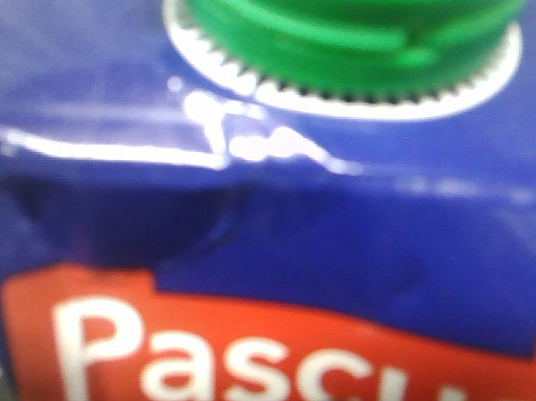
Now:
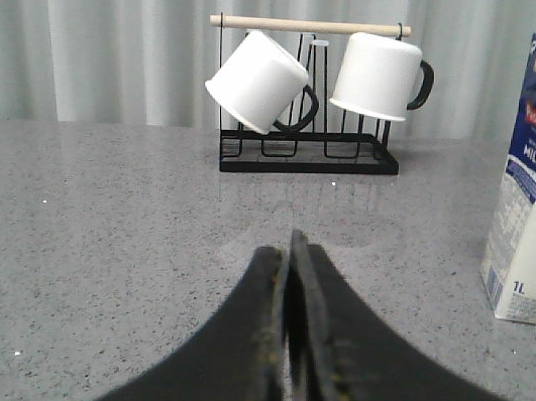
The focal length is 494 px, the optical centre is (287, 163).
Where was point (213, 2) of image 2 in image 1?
out of view
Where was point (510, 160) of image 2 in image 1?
out of view
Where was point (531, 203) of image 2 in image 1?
out of view
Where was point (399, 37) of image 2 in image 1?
out of view
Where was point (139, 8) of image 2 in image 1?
out of view
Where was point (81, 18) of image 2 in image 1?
out of view
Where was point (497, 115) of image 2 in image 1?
out of view
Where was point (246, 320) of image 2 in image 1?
on the gripper
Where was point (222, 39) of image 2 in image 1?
out of view
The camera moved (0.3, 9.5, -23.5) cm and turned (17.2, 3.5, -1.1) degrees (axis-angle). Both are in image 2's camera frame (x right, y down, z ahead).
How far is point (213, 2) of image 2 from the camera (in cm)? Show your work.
Match in image 1: out of view, so can't triangulate
Depth by eye ≈ 71.8 cm
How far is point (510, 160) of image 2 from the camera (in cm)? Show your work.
Match in image 1: out of view, so can't triangulate
Depth by eye ≈ 39.2 cm
